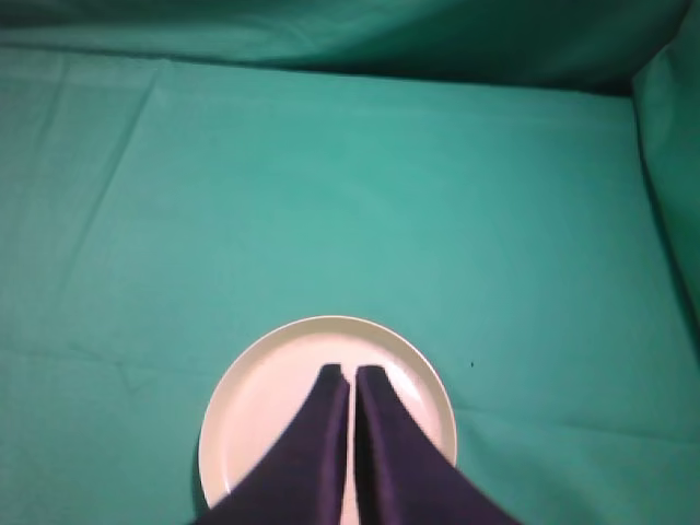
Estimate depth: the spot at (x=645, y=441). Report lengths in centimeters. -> 40.9 cm or so.
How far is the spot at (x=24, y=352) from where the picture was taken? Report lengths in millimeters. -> Roughly 465 mm.
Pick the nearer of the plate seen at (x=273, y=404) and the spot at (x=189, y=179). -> The plate seen at (x=273, y=404), it seems.
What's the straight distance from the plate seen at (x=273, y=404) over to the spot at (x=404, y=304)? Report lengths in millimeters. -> It's about 139 mm.
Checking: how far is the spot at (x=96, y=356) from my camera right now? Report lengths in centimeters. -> Somewhere near 46.1 cm.
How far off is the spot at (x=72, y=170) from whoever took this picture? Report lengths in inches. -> Estimated at 22.6 in.
